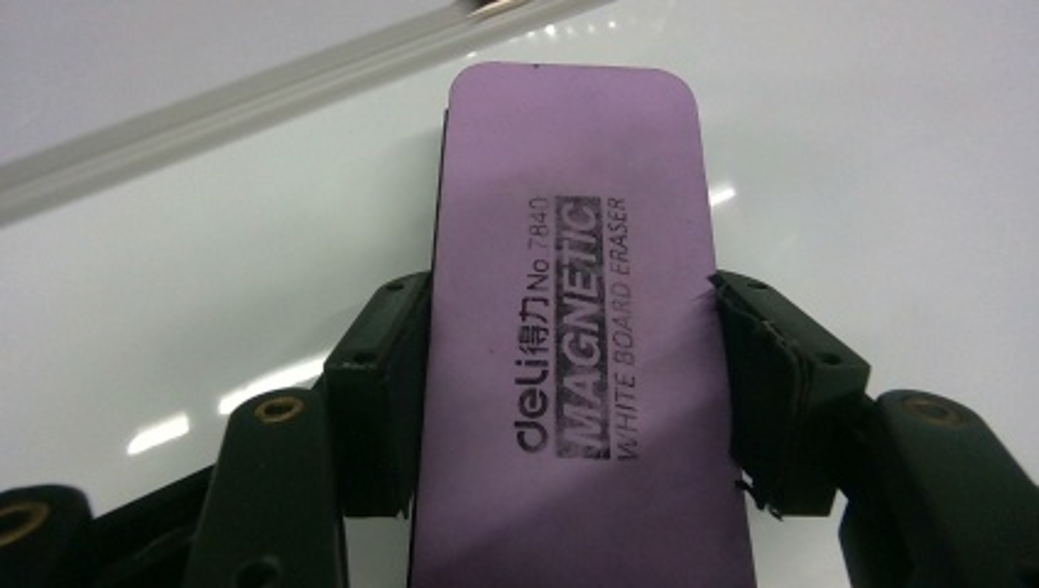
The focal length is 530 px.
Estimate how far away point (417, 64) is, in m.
0.146
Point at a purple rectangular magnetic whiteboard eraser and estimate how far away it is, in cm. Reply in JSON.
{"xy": [579, 496], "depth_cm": 7.5}
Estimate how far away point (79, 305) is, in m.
0.123
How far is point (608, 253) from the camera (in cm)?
8.9
